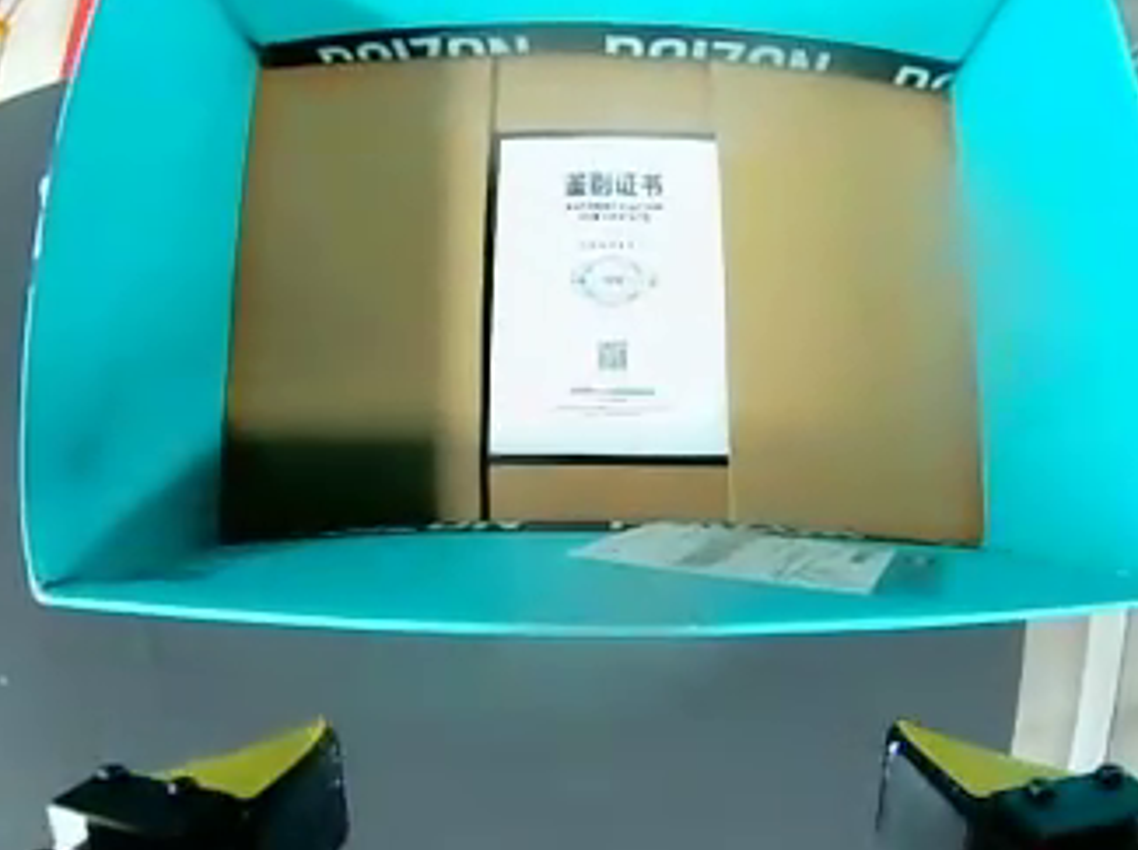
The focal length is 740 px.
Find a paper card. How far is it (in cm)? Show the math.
Position in the image: (607, 348)
Edges: (491, 297), (723, 297)
Size in pixels = 723 - 491 = 232 px
Actual size ≈ 11.1 cm
Depth = focal length · actual size / size in pixels = 740 · 11.1 / 232 = 35.4 cm
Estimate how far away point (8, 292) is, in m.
0.340
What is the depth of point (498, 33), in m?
0.317
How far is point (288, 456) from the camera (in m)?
0.342
